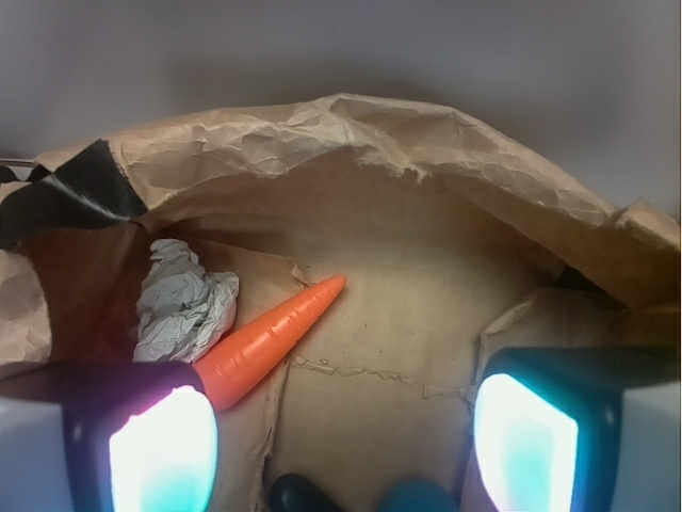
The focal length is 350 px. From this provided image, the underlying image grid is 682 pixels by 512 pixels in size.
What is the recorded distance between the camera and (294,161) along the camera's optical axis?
108 mm

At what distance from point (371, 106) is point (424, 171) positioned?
0.083 ft

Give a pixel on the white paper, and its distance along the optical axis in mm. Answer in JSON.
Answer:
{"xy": [180, 304], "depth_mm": 175}

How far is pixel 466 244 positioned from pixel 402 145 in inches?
4.15

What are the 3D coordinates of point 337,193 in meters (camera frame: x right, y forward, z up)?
(0.007, 0.183, 0.035)

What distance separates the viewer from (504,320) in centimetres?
18.1

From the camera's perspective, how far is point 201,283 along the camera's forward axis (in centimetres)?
18.0

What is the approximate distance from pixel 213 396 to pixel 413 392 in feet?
0.340

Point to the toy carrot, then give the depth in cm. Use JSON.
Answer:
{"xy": [266, 339], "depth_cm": 17.6}

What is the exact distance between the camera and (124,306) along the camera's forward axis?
19.7 cm

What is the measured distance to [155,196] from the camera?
0.106m

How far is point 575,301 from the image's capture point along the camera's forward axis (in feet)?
0.580

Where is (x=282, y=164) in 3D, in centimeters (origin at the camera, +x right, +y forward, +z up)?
(-1.3, 10.9, 3.0)

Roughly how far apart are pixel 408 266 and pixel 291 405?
10.0 cm

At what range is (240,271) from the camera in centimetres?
20.3

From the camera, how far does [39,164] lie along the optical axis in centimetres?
10.0

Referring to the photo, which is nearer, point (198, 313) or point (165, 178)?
point (165, 178)

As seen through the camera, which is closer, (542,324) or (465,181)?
(465,181)
